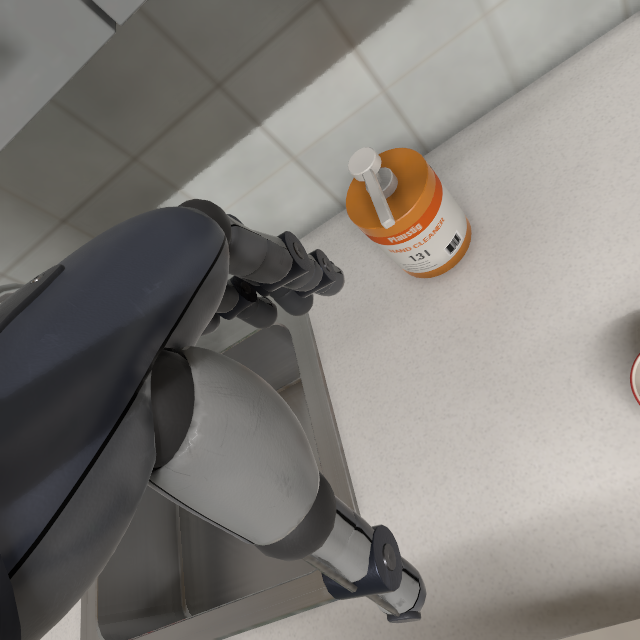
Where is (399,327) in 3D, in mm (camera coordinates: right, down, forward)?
(106, 10, 720)

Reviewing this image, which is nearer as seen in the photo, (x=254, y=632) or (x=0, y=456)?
(x=0, y=456)

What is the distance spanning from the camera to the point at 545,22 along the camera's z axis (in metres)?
0.670

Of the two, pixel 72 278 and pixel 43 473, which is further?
pixel 72 278

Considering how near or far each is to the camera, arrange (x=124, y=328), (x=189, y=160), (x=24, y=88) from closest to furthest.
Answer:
(x=124, y=328), (x=24, y=88), (x=189, y=160)

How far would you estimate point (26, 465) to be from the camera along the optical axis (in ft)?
0.233

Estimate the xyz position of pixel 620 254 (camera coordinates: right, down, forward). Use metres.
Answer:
(0.330, -0.072, 0.590)

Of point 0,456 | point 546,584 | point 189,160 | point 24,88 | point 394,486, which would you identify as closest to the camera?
point 0,456

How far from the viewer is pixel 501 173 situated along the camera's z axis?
0.716 meters

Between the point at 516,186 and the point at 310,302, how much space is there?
0.559 metres

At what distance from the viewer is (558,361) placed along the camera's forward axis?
0.587 metres

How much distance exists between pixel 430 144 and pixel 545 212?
214mm

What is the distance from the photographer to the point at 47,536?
7.0 centimetres

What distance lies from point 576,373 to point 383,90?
42.3cm

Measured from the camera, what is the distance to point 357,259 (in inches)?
31.73

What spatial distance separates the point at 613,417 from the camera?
537mm

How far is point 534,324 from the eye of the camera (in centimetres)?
61.7

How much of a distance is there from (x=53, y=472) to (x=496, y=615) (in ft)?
1.886

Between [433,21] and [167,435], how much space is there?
0.679 m

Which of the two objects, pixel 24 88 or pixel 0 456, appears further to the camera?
pixel 24 88

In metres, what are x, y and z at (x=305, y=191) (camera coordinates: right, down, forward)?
(-0.022, -0.194, 0.811)

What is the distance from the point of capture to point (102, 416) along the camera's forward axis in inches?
3.20

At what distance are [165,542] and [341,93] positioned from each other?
0.841 m
